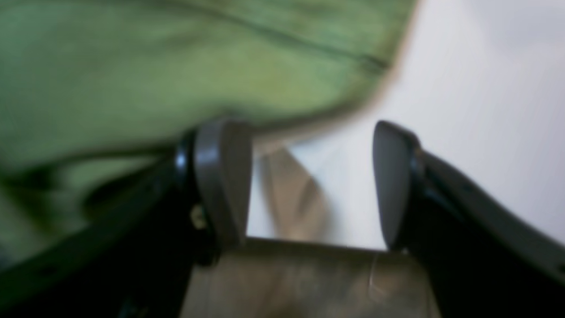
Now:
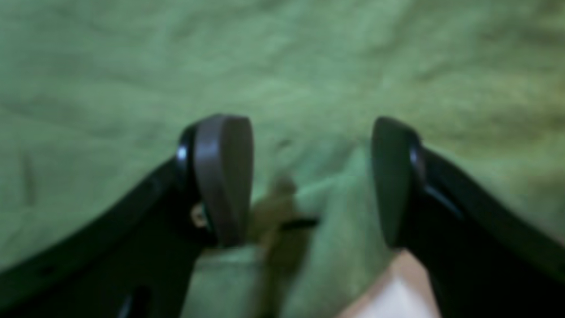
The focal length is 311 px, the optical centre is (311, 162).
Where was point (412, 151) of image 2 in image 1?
on the gripper
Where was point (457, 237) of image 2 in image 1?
on the gripper
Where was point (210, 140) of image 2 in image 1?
on the gripper
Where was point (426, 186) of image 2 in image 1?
on the gripper
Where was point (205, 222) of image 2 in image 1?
on the gripper
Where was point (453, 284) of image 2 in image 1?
on the gripper
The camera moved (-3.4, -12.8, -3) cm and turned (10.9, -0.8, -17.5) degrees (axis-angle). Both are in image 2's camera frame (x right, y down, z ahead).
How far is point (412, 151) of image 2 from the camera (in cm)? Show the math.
Same point in image 1: it moves with the camera, so can't triangulate
Estimated depth ≈ 8.4 cm
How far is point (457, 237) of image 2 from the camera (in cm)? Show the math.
Same point in image 1: it moves with the camera, so can't triangulate
Estimated depth ≈ 7.2 cm
